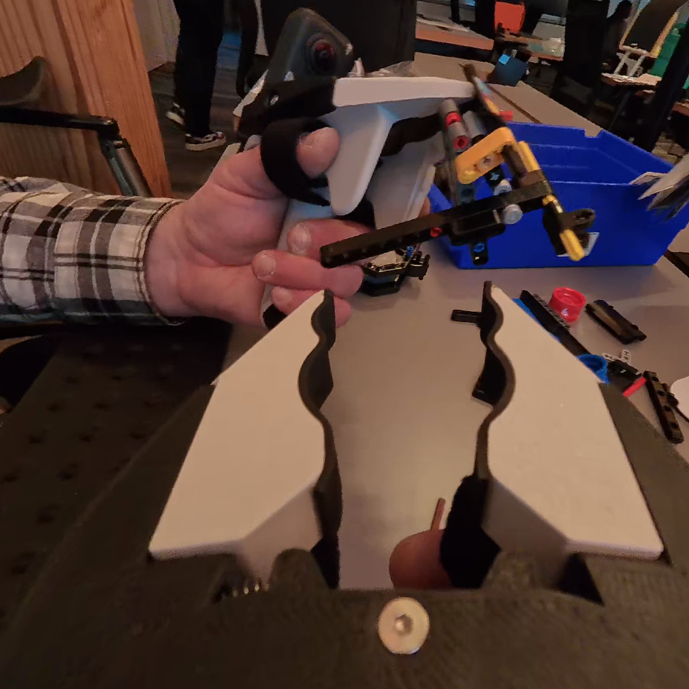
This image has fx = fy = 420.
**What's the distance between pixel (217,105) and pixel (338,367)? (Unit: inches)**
151.5

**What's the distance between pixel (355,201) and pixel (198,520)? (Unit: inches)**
6.2

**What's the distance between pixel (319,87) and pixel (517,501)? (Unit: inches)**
7.7

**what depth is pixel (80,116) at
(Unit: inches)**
20.5

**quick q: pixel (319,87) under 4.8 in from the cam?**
no

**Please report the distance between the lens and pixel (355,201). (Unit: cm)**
19.3

